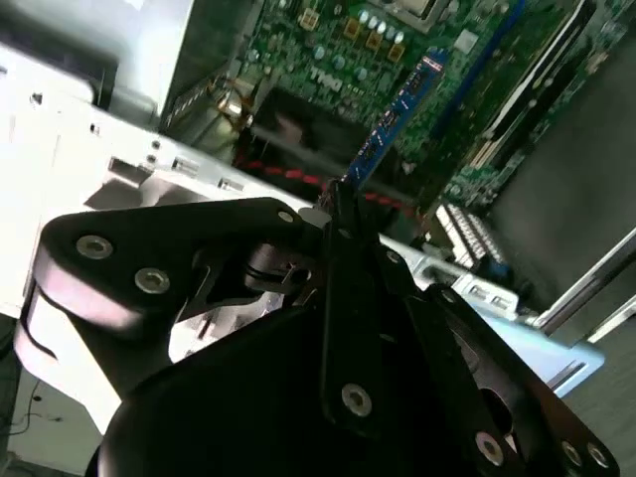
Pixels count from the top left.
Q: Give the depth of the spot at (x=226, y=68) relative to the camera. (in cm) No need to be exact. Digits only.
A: 29
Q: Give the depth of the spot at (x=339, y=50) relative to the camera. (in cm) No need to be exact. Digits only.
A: 30
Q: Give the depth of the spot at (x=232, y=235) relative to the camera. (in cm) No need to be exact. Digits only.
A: 10
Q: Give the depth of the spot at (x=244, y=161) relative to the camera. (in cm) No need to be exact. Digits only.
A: 19
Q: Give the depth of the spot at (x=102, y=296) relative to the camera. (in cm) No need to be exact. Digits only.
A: 7
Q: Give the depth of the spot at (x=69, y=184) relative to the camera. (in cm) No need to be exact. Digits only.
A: 37
